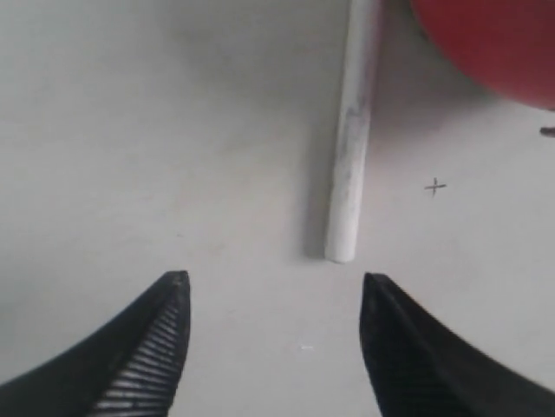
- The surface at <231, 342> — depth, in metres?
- 0.220 metres
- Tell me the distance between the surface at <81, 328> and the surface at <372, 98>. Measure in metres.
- 0.182 metres
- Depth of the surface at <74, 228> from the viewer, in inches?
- 8.1 inches
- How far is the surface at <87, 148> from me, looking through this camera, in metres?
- 0.197 metres
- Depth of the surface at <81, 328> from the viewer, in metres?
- 0.218 metres
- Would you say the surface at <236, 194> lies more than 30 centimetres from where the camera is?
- no
